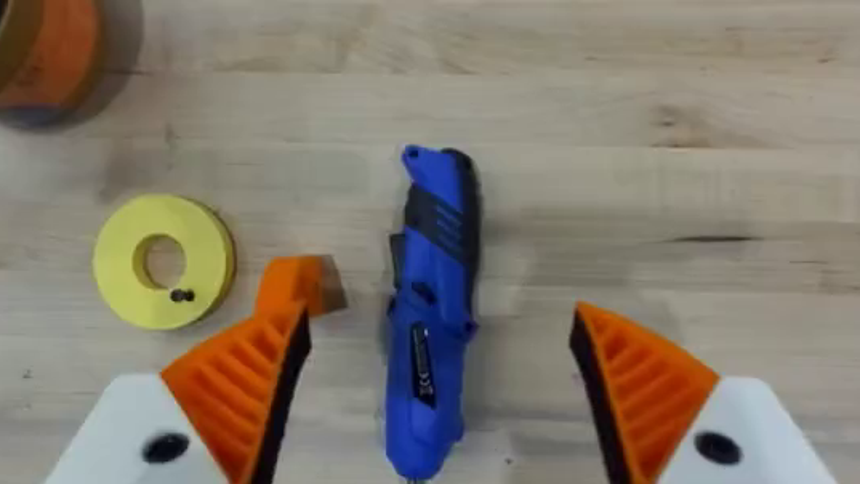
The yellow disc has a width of 9.2 centimetres.
